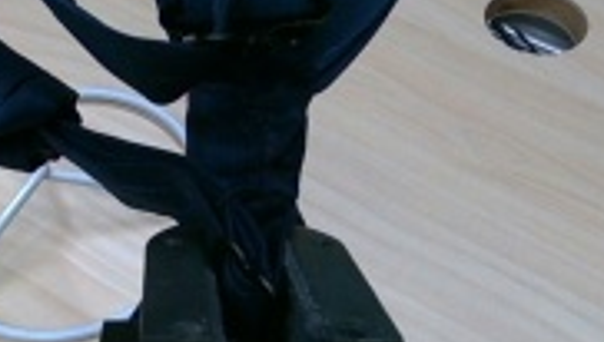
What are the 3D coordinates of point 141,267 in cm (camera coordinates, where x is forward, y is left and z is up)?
(30.2, 6.9, -4.1)

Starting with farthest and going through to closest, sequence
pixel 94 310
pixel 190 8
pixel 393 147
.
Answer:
pixel 393 147, pixel 94 310, pixel 190 8

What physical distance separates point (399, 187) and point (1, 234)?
0.181m

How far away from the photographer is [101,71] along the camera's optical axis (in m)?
0.370

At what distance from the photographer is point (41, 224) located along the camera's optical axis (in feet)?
1.028

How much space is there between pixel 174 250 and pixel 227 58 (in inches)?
1.03

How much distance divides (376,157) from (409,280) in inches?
2.52

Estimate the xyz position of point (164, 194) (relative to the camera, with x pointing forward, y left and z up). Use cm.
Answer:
(10.0, 1.9, -0.3)

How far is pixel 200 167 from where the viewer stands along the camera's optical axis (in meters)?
0.100

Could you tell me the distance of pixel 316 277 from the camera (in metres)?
0.089

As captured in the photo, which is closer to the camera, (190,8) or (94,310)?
(190,8)

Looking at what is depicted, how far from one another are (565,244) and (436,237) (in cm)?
5.2

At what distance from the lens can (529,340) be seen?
294mm

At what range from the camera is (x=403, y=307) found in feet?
0.980

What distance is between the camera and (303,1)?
0.296ft

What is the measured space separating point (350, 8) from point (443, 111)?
0.274 metres

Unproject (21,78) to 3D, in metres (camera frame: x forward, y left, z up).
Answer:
(0.098, 0.039, 0.013)

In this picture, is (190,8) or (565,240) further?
(565,240)

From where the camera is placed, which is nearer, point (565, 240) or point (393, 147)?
point (565, 240)

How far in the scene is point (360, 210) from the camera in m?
0.326

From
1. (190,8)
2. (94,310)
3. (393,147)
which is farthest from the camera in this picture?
(393,147)

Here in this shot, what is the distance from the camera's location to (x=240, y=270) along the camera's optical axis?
0.323 ft
